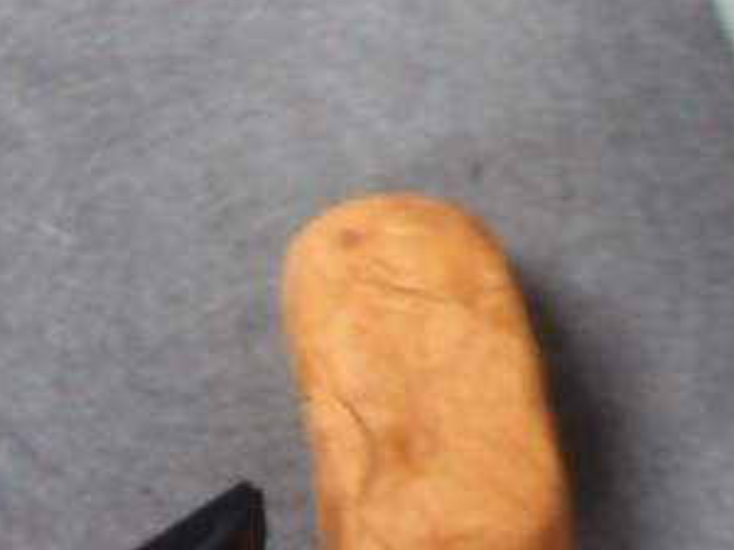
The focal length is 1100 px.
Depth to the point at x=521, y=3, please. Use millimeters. 295mm
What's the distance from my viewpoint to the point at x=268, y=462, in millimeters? 252mm
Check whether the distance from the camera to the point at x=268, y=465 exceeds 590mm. no
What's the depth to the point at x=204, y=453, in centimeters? 25.4cm
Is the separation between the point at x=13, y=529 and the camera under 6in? no
